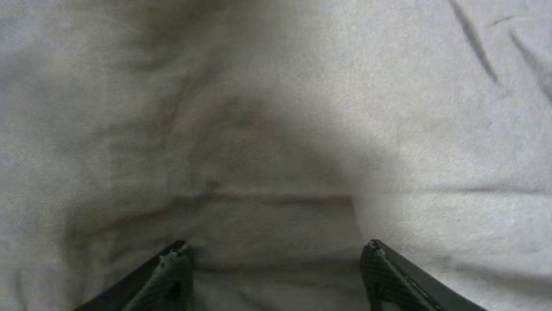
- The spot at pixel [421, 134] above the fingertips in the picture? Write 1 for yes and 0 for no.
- 1.
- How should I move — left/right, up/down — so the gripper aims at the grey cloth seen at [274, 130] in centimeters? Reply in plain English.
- Centering the claw on the grey cloth seen at [274, 130] means moving it 0.1 cm left and 3.1 cm up.
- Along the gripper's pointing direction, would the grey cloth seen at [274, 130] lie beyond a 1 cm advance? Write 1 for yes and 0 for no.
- 1
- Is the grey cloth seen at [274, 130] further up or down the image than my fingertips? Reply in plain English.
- In the image, the grey cloth seen at [274, 130] appears further up.
